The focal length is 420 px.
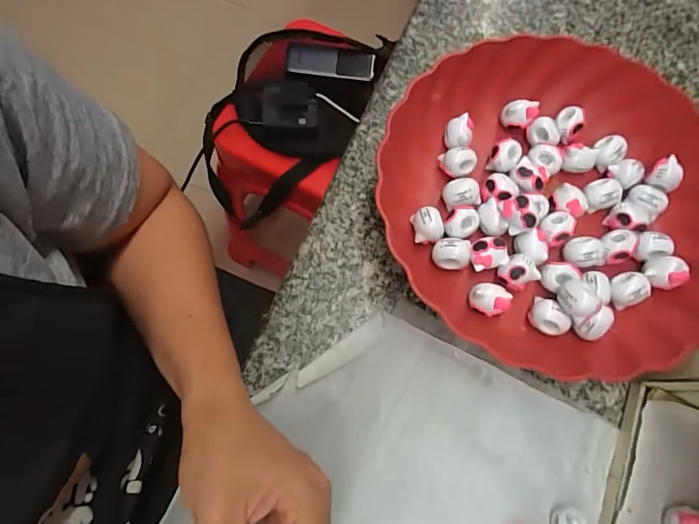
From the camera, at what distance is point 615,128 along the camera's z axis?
1.083 ft

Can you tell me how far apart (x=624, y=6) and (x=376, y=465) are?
45.5 cm

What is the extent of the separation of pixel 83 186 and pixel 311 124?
0.417 metres

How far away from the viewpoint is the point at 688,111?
0.303m

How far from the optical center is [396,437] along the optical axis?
26.8 cm

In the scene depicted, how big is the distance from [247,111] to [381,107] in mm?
338

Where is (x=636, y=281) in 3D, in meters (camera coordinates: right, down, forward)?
(0.194, 0.013, 0.285)

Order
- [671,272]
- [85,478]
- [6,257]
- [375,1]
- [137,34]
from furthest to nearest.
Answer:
[375,1] > [137,34] > [671,272] > [85,478] > [6,257]

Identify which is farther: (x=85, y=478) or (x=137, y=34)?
(x=137, y=34)

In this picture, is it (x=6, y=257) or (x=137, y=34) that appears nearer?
(x=6, y=257)

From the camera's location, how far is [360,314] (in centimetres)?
29.4

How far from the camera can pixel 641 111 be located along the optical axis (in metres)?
0.318

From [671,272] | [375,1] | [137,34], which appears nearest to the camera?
[671,272]

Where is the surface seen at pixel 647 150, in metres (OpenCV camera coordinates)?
(0.227, -0.085, 0.323)

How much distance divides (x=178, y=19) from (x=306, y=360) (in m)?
1.849

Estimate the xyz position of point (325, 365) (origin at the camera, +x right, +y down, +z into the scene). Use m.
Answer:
(-0.016, 0.069, 0.277)

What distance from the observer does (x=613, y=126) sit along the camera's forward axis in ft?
1.084

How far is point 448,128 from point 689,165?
6.88 inches

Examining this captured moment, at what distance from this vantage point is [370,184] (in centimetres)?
32.5

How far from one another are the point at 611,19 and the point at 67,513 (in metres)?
0.561

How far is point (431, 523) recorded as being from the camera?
250 mm

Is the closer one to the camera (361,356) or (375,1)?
(361,356)

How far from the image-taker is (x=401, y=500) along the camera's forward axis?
0.252m
